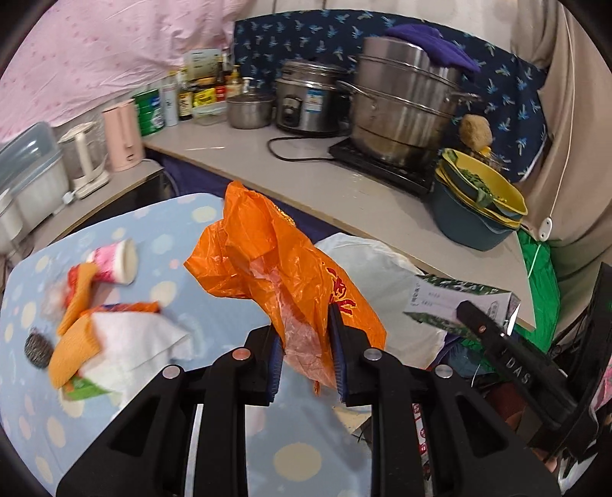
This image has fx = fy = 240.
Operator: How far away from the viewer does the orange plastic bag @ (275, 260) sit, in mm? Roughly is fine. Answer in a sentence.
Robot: From the viewpoint of this photo, the orange plastic bag @ (275, 260) is 95 mm away.
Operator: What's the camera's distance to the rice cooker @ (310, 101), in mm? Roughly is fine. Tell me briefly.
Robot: The rice cooker @ (310, 101) sits 627 mm from the camera.
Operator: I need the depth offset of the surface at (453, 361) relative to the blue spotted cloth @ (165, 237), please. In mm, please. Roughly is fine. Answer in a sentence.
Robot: Depth-wise, the surface at (453, 361) exceeds the blue spotted cloth @ (165, 237) by 262 mm.
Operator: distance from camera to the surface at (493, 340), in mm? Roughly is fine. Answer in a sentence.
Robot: The surface at (493, 340) appears at a camera distance of 111 mm.
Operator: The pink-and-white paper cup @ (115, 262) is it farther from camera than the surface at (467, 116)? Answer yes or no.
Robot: no
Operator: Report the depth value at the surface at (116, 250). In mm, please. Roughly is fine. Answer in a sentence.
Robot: The photo places the surface at (116, 250) at a depth of 283 mm.
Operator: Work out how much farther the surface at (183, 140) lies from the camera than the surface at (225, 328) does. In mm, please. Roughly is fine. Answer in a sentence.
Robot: Along the depth axis, the surface at (183, 140) lies beyond the surface at (225, 328) by 360 mm.
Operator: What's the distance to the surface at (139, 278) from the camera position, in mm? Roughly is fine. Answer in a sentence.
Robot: The distance from the camera to the surface at (139, 278) is 313 mm.
